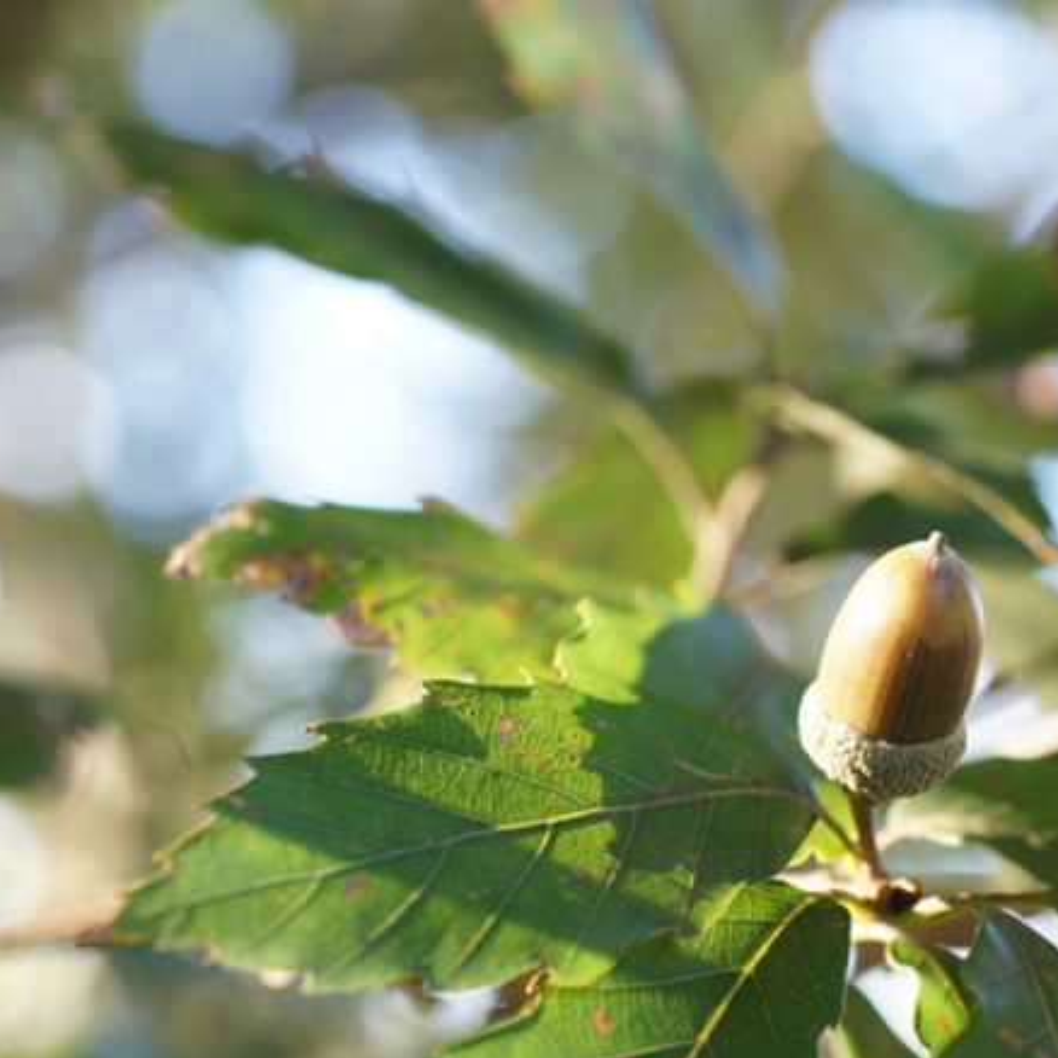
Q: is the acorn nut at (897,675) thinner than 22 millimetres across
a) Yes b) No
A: a) Yes
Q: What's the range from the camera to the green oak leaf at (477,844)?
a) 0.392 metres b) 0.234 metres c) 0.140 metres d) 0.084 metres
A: c) 0.140 metres
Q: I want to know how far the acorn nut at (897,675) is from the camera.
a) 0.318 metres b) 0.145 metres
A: b) 0.145 metres
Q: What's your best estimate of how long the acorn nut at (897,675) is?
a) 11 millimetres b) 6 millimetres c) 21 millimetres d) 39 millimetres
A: c) 21 millimetres
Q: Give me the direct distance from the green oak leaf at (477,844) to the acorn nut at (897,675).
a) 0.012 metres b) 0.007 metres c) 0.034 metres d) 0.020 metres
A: c) 0.034 metres
